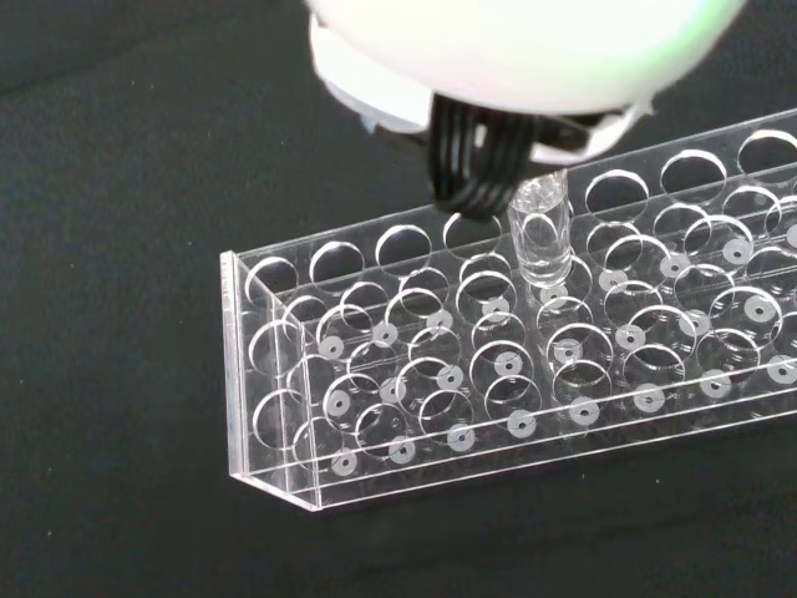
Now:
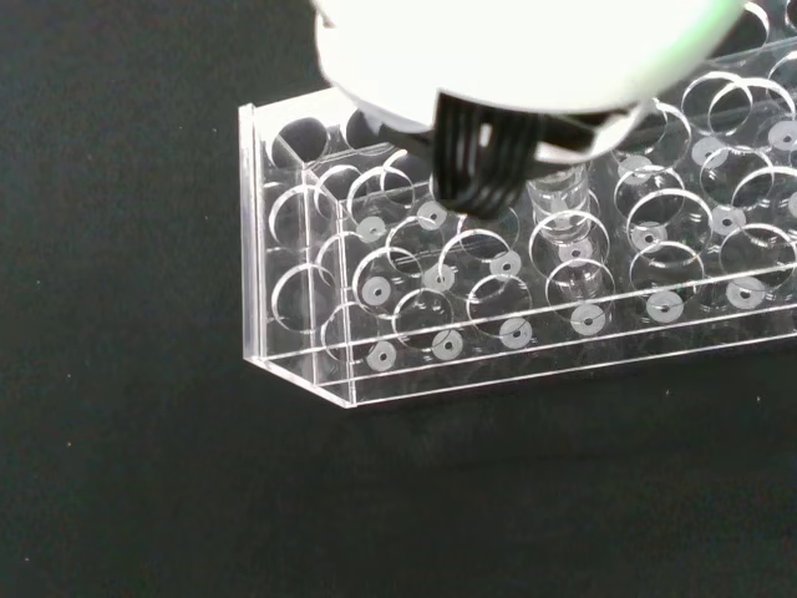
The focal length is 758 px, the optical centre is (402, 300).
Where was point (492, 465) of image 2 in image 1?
[441, 557]
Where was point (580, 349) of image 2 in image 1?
[517, 450]
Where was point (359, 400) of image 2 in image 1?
[324, 503]
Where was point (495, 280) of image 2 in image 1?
[442, 394]
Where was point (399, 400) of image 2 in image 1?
[360, 501]
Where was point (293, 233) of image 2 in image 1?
[267, 360]
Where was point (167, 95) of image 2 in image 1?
[146, 212]
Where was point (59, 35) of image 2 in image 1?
[42, 151]
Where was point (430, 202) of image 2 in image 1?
[386, 319]
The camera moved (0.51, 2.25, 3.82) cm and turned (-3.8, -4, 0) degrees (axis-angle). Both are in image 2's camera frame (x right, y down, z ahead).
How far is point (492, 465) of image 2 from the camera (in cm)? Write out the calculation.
In image 1: (441, 557)
Lens distortion: small
Without the rotation = (441, 557) rotated by (3.8, 4, 0) degrees = (493, 503)
Parallax in y = 503 - 465 = 38 px
Pixels from centre = 503 - 300 = 203 px
Depth = (focal length * move down - pixels from centre * move ahead) / parallax = (758 * 2.25 - 203 * 3.82) / 38 = (1705.5 - 775.46) / 38 = 930.04 / 38 = 24.5 cm
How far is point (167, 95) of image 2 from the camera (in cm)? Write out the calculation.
In image 1: (146, 212)
Lens distortion: small
Without the rotation = (146, 212) rotated by (3.8, 4, 0) degrees = (202, 163)
Parallax in y = 163 - 95 = 68 px
Pixels from centre = 163 - 300 = -137 px
Depth = (focal length * move down - pixels from centre * move ahead) / parallax = (758 * 2.25 - (-137) * 3.82) / 68 = (1705.5 - (-523.34)) / 68 = 2228.84 / 68 = 32.8 cm
